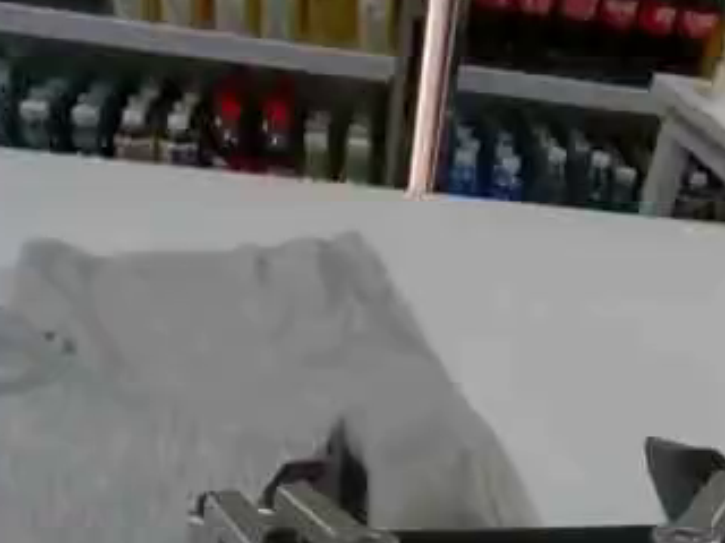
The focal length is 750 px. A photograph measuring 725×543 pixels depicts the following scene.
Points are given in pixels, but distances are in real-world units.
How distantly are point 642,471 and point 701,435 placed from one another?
44mm

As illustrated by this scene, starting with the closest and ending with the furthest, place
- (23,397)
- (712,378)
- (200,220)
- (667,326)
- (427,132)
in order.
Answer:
1. (23,397)
2. (712,378)
3. (667,326)
4. (200,220)
5. (427,132)

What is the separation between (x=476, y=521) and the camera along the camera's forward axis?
253mm

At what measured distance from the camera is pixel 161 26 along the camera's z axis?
1.183 meters

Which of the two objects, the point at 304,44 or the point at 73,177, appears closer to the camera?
the point at 73,177

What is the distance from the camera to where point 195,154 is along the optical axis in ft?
4.199

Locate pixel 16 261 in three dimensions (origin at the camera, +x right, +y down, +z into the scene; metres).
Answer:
(-0.163, -0.004, 0.390)

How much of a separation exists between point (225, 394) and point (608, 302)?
0.729 ft

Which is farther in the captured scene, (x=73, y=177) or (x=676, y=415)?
(x=73, y=177)

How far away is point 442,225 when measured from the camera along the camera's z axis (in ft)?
1.584

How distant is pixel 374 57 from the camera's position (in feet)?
3.938

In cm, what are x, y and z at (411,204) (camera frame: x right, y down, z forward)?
(3.4, -4.5, 50.8)

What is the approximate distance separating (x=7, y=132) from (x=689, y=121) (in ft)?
3.407

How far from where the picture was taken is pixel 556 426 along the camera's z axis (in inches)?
12.17

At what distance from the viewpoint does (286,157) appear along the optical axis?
1279 mm

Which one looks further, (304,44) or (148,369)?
(304,44)

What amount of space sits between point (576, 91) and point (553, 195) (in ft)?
0.621

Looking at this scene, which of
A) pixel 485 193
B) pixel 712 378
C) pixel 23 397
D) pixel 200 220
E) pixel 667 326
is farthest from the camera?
pixel 485 193

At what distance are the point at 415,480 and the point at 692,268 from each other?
289 mm

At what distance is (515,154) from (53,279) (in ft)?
3.564

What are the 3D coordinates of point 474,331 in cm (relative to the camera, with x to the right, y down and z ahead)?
(5.7, 3.0, 37.2)

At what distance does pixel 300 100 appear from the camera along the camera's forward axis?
53.42 inches

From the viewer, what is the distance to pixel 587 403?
0.325m
